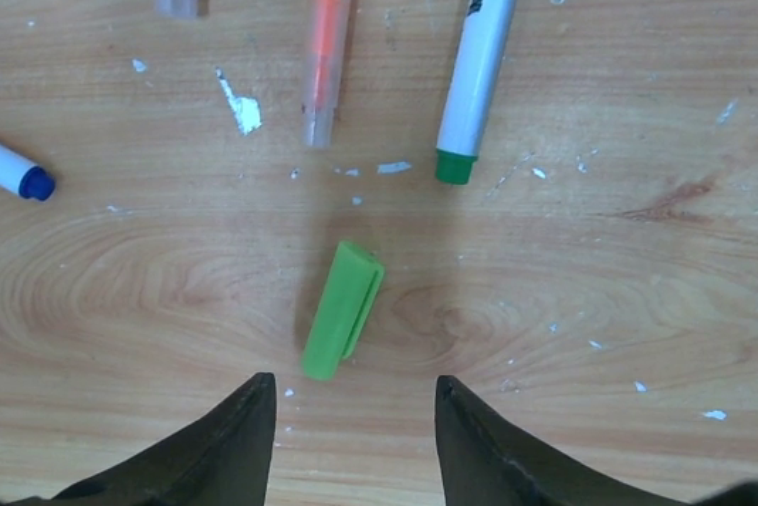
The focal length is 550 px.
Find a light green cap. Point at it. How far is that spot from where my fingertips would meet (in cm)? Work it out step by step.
Where the fingertips would meet: pixel (335, 387), depth ≈ 14.9 cm
Light green cap: pixel (355, 276), depth ≈ 15.0 cm
Forward = object depth - fingertip depth = 15.0 - 14.9 = 0.1 cm
Right of the fingertips ≈ 0.5 cm
Down from the fingertips ≈ -3.0 cm
Total distance = √(forward² + right² + down²) = √(0.1² + 0.5² + (-3.0)²) = 3.0 cm
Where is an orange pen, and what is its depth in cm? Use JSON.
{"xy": [330, 56], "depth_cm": 13.1}
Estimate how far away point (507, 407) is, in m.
0.175
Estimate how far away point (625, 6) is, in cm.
12.7
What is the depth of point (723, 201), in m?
0.143
